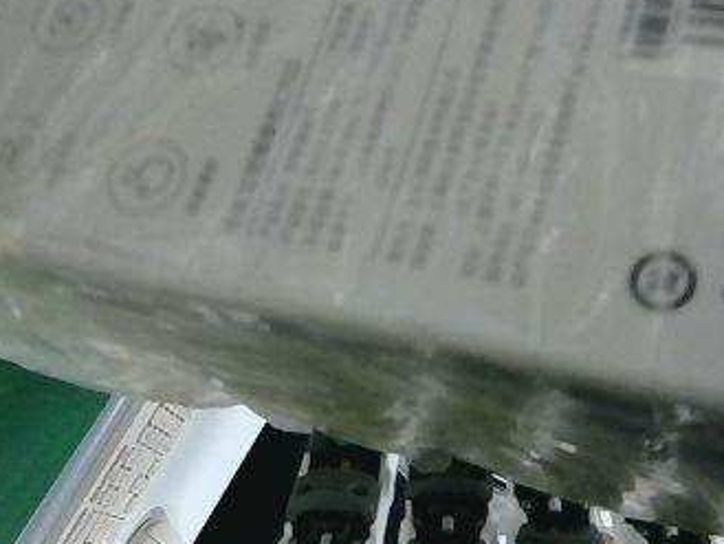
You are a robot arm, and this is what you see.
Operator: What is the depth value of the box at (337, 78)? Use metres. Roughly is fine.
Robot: approx. 0.11 metres
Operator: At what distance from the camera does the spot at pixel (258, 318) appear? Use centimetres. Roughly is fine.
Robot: approx. 11 centimetres
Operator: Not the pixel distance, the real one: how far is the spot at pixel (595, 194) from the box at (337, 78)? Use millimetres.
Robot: approx. 32 millimetres
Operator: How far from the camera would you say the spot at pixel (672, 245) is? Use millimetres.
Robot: approx. 99 millimetres
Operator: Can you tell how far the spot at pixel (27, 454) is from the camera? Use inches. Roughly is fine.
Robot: approx. 12 inches
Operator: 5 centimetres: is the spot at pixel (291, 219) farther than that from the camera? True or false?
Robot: true
